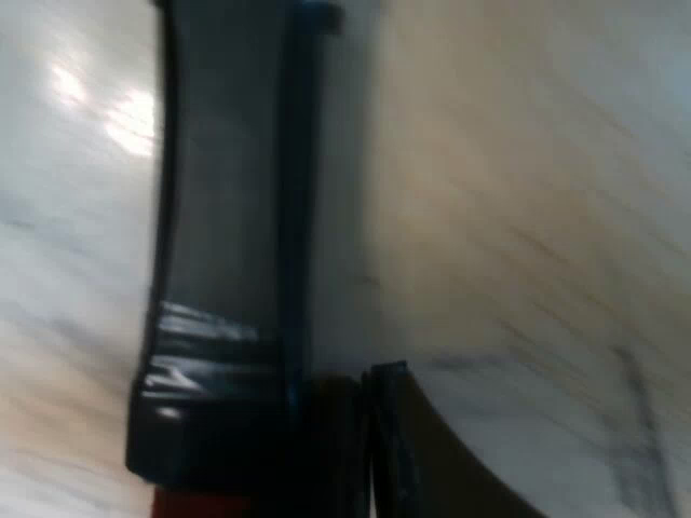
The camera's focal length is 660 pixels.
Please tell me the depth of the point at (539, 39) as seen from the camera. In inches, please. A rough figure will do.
About 4 inches.
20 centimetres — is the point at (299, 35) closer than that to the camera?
Yes
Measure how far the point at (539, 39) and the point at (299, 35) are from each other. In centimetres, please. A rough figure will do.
Straight line: 4 centimetres.
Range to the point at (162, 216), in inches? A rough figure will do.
Roughly 4 inches.
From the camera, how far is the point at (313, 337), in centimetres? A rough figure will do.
Close to 12 centimetres.
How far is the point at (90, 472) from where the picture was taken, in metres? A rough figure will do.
0.13 metres or so.
